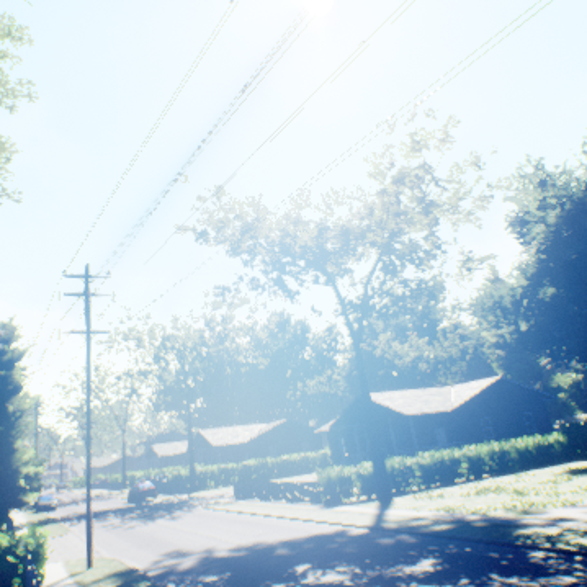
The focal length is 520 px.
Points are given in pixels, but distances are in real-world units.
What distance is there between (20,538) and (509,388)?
135 ft

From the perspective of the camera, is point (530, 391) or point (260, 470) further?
point (260, 470)

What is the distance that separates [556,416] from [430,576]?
70.8m

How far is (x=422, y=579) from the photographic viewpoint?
1374 cm

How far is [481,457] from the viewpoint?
36768 millimetres

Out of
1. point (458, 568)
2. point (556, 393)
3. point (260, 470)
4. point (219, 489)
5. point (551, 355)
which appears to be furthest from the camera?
point (556, 393)

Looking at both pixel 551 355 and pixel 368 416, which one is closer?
pixel 368 416

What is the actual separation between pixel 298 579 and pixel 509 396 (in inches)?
1458

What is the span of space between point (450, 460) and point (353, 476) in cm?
713

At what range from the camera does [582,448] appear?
41.1 metres

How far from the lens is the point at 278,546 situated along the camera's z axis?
20205mm

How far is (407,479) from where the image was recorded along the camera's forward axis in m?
33.4

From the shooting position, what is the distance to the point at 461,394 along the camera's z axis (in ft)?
151

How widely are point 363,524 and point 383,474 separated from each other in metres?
7.70

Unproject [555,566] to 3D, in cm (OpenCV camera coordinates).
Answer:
(612, 638, 1364)

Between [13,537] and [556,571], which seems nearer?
[556,571]

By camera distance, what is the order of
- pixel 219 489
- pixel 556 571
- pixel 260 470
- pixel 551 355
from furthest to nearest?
pixel 260 470, pixel 219 489, pixel 551 355, pixel 556 571

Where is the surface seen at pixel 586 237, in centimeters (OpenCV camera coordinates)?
(2228, -453, 4186)

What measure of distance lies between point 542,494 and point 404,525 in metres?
8.26

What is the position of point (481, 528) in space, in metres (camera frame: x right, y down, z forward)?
(6.07, 7.62, 18.58)

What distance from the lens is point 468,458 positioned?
3608cm

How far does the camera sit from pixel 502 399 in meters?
46.9

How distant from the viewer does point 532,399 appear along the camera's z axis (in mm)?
48542
